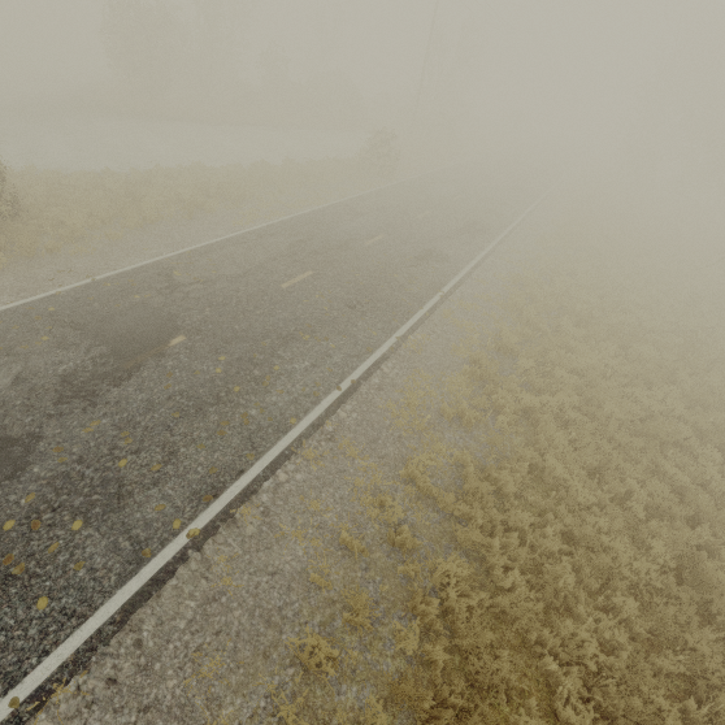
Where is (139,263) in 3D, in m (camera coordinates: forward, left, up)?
(11.78, 6.51, 2.92)

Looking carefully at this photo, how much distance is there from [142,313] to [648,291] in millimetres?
19800

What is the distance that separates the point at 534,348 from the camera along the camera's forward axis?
11.9m

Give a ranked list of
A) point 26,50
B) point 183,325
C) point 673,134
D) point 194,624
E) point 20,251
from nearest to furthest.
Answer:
1. point 194,624
2. point 183,325
3. point 20,251
4. point 26,50
5. point 673,134

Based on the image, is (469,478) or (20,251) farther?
(20,251)

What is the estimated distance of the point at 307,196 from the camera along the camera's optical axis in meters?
19.8

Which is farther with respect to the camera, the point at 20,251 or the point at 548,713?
the point at 20,251

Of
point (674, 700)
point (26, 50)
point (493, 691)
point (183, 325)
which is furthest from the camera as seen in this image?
point (26, 50)

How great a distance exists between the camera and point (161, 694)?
16.1ft

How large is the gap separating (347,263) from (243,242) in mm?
3663

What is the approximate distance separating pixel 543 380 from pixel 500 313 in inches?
144

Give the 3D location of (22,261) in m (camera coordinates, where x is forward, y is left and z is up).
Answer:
(10.92, 9.30, 2.77)

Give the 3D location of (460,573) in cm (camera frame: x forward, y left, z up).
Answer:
(644, -146, -316)

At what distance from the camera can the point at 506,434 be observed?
31.3 feet

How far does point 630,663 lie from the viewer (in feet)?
20.5

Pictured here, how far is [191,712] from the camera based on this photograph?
4853mm

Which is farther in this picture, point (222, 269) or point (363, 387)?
point (222, 269)

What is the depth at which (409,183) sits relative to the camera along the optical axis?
24644 millimetres

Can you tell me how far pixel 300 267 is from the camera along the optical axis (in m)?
13.3
